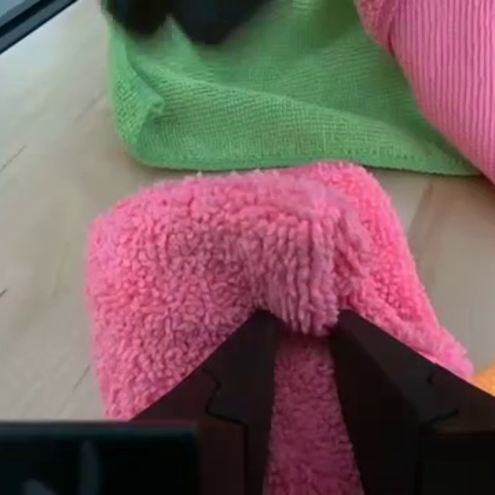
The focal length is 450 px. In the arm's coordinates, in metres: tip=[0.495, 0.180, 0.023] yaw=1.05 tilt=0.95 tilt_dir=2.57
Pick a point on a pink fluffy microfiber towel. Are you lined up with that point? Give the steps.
Pink fluffy microfiber towel: pixel (245, 261)
Going straight down, the gripper lands at: (310, 325)
Offset right in the image: about -0.017 m
Offset up in the image: about 0.009 m
Image right, in the arm's axes = (cos(yaw), sin(yaw)) = (cos(1.05), sin(1.05)) = (0.498, 0.867)
Image up, in the arm's axes = (-sin(yaw), cos(yaw)) = (-0.867, 0.498)
Move = offset right * image right + offset up * image up = -0.017 * (0.498, 0.867) + 0.009 * (-0.867, 0.498) = (-0.016, -0.010) m
New position = tip + move = (0.495, 0.180) + (-0.016, -0.010) = (0.479, 0.170) m
Distance to move = sqrt((-0.016)^2 + (-0.010)^2) = 0.019 m
Lined up (within 0.02 m)? 0.019 < 0.02, so yes
